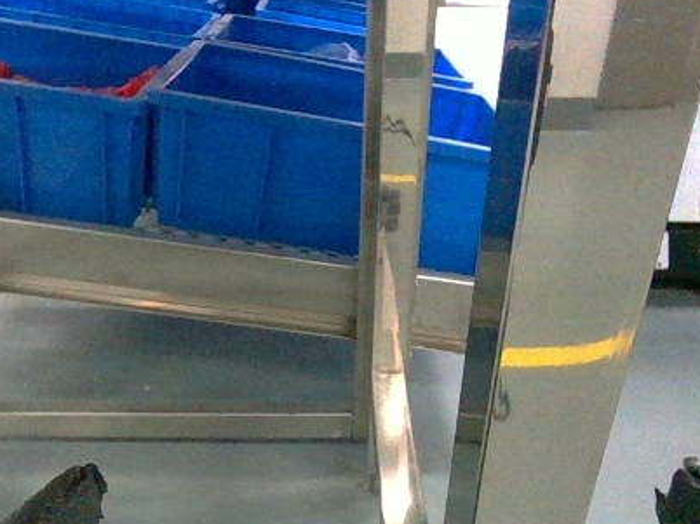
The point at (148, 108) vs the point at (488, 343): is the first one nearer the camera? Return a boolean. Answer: False
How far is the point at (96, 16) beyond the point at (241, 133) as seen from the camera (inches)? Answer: 25.2
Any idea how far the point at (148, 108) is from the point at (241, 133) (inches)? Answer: 4.4
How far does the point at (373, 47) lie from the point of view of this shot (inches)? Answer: 28.7
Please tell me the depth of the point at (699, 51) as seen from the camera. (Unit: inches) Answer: 6.4
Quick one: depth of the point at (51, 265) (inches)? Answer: 33.4
